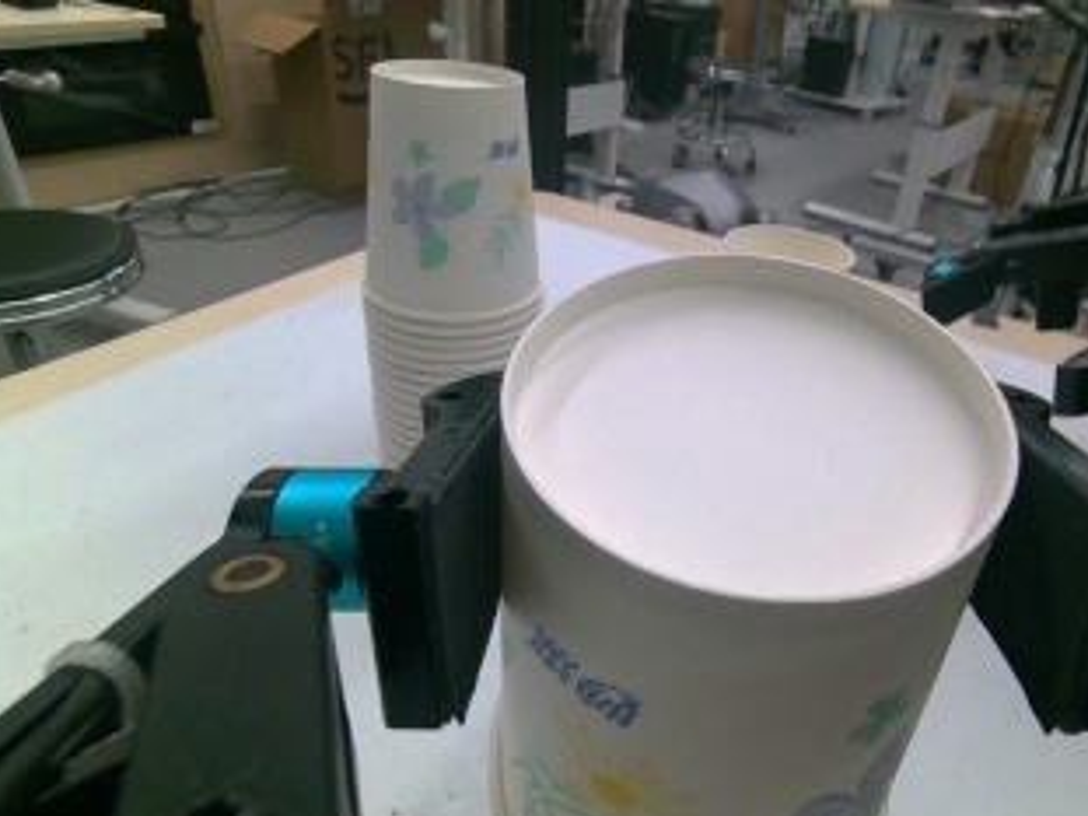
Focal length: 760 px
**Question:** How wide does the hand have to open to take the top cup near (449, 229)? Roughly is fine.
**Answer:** About 6 centimeters

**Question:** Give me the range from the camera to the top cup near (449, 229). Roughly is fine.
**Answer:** About 27 centimeters

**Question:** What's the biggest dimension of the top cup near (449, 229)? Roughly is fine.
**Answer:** About 9 centimeters

